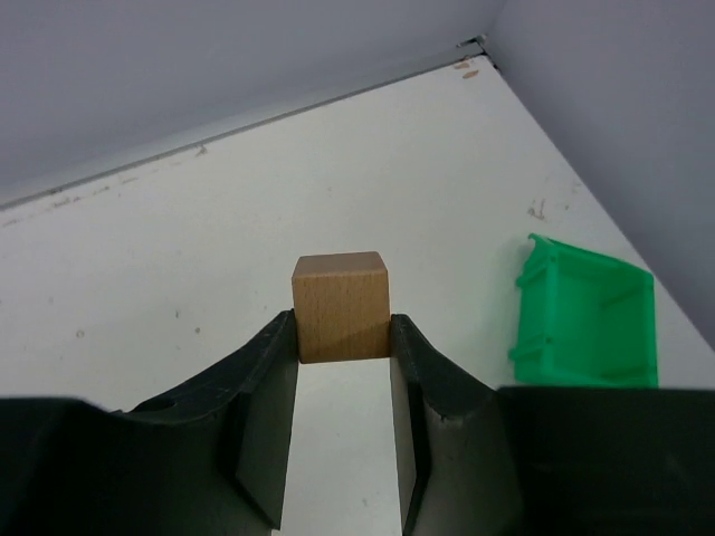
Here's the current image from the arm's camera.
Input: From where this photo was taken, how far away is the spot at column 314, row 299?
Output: 0.137 meters.
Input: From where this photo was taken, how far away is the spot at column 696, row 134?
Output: 0.488 meters.
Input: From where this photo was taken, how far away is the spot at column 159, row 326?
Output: 0.436 meters.
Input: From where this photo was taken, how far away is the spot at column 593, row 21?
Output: 0.530 meters.
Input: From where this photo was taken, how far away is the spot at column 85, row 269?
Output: 0.444 meters.
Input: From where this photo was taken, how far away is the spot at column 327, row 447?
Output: 0.428 meters.
